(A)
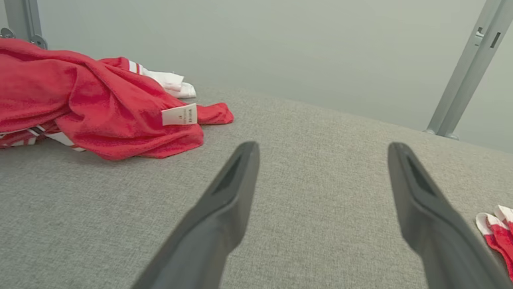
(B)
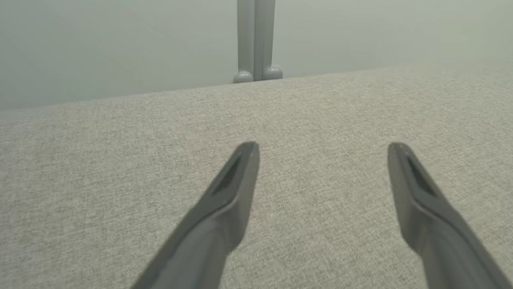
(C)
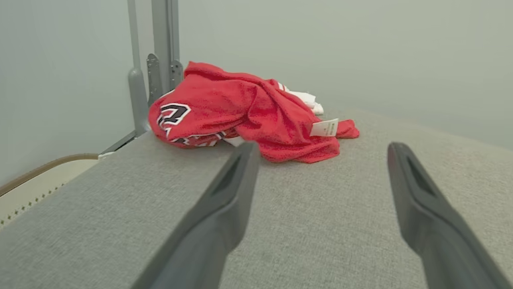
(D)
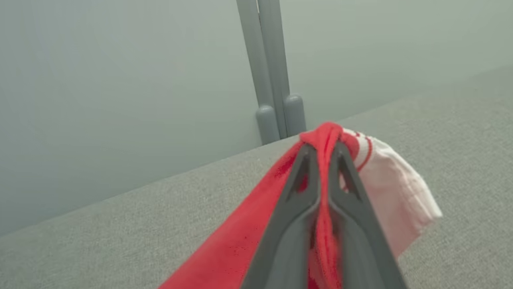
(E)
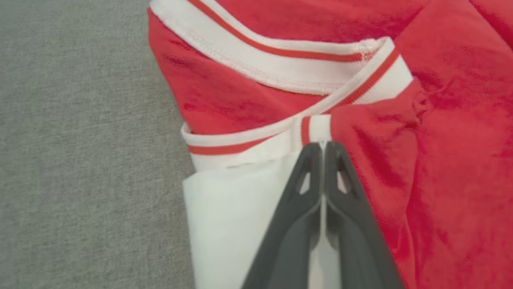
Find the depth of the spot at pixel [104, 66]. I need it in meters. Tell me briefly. Approximately 0.196 metres.
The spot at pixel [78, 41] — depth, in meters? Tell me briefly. Estimated at 0.212 metres.
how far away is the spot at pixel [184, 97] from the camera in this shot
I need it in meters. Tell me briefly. Roughly 0.147 metres from the viewpoint.
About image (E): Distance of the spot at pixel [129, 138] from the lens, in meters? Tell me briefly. Estimated at 0.166 metres.
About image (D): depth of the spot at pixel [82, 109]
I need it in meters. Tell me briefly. Roughly 0.575 metres.
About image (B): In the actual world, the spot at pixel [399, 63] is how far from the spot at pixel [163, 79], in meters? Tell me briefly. Approximately 0.564 metres.
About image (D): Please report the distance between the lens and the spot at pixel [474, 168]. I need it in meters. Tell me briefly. That's 0.290 metres.
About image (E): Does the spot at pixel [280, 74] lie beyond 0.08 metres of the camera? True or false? true
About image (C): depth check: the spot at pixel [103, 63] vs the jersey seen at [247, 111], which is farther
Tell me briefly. The spot at pixel [103, 63] is deeper.
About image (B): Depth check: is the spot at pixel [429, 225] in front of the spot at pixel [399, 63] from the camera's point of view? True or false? true
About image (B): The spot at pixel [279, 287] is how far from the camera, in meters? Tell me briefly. Roughly 0.148 metres.
